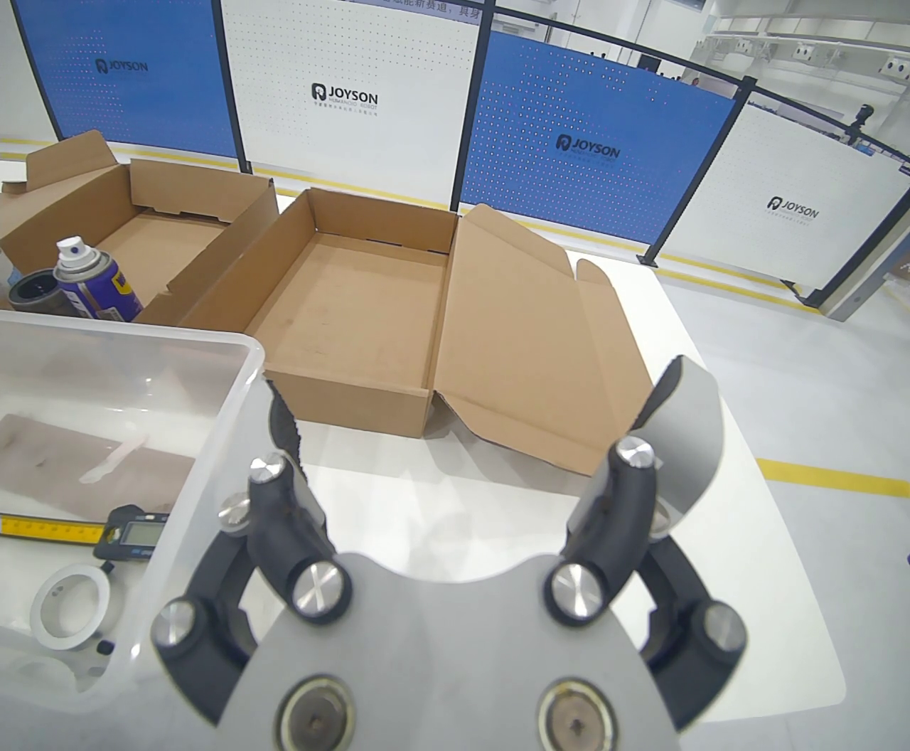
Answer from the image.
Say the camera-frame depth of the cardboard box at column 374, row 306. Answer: 16.4 inches
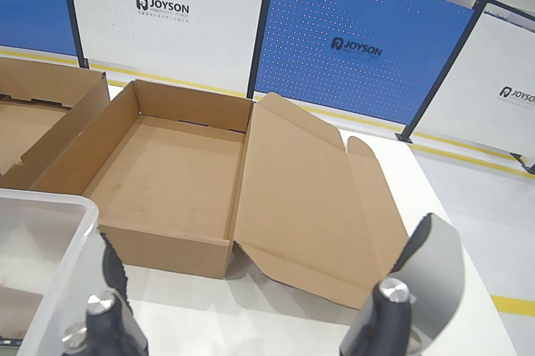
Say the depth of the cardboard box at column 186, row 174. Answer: 16.4 inches
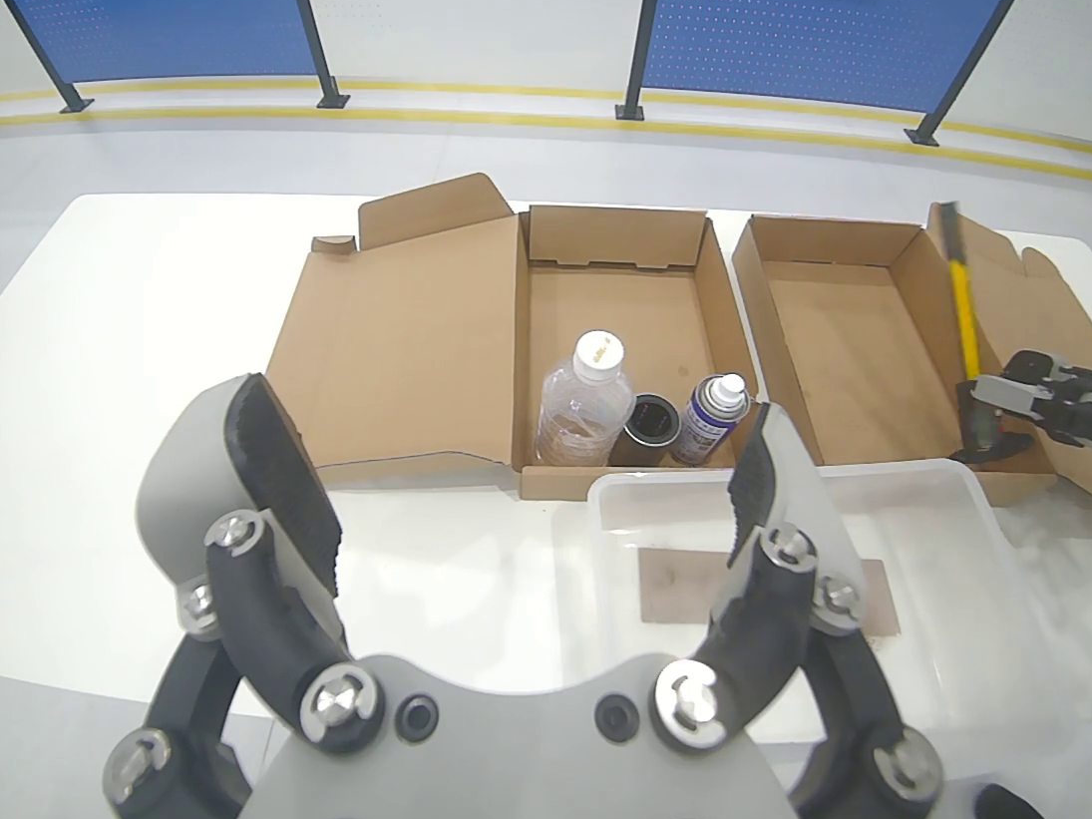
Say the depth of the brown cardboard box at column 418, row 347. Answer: 18.7 inches
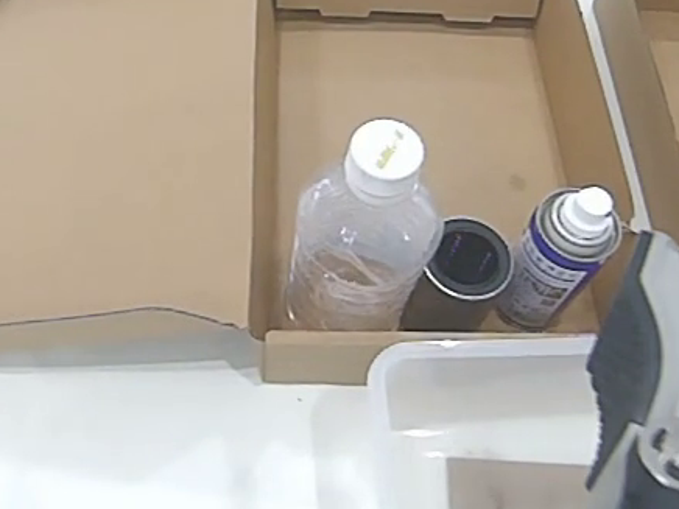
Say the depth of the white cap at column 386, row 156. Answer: 11.7 inches
